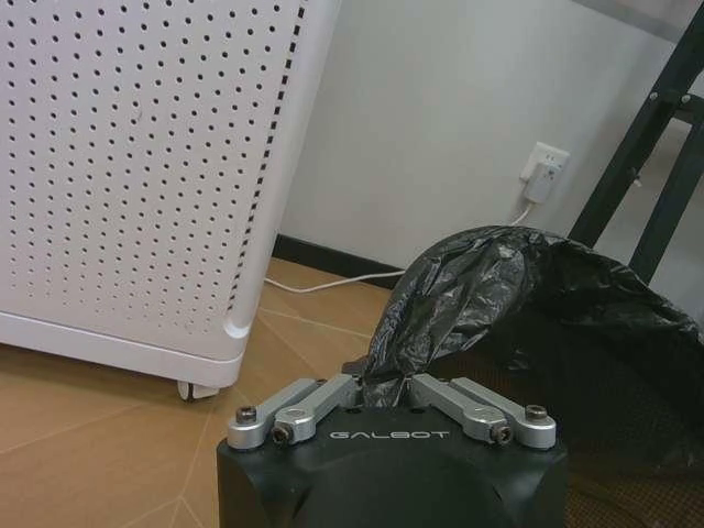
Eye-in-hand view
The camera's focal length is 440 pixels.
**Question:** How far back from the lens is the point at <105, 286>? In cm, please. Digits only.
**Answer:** 46.3

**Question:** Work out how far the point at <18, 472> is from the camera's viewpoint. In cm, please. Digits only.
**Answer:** 42.8

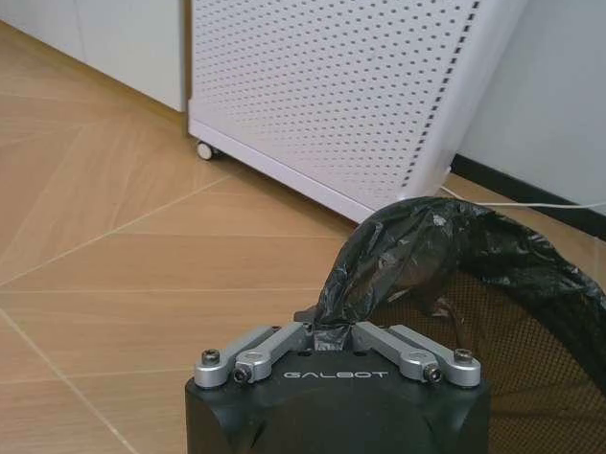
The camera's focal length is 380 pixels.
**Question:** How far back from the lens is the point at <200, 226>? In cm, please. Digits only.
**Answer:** 73.7

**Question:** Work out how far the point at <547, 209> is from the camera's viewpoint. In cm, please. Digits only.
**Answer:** 99.8

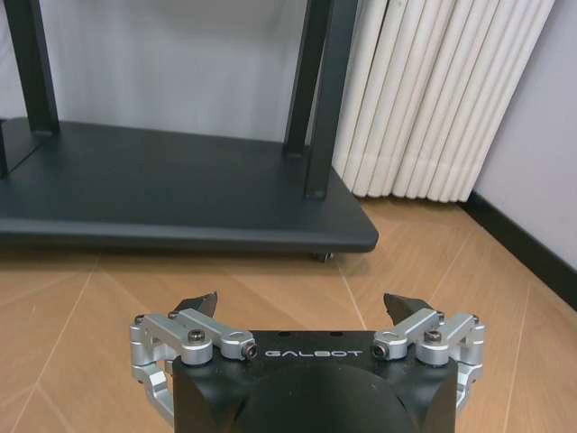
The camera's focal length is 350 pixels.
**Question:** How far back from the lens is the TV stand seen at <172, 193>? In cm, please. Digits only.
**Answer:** 60.3

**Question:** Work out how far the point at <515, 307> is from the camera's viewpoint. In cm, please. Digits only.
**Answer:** 62.9

